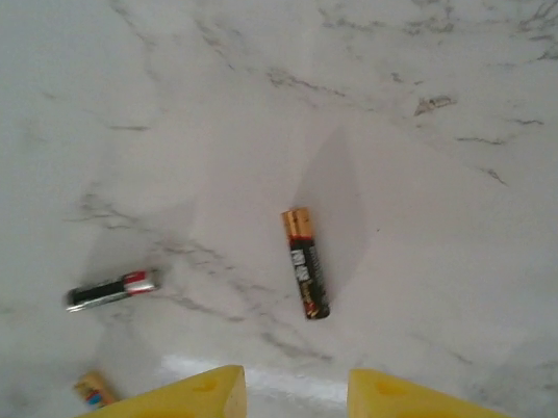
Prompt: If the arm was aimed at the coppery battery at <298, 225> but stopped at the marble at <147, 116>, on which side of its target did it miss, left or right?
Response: left

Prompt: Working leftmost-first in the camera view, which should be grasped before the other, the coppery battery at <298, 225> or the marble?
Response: the marble

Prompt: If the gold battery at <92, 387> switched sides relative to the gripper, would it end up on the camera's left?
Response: no

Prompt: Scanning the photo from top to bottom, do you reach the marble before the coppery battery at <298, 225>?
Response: yes

